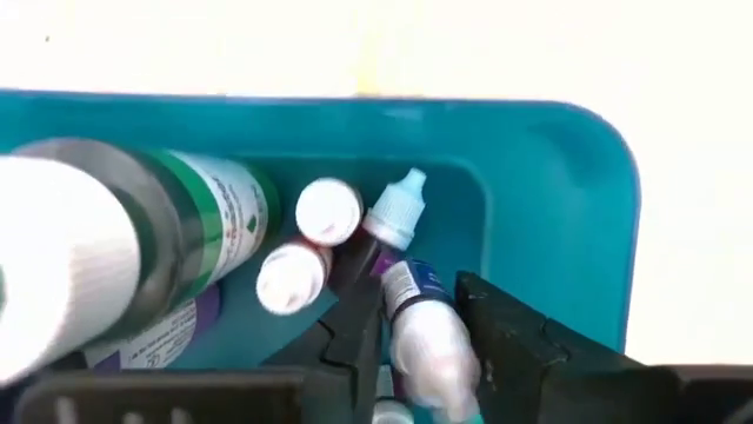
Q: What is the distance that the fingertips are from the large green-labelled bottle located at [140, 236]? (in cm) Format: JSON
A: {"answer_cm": 6.9}
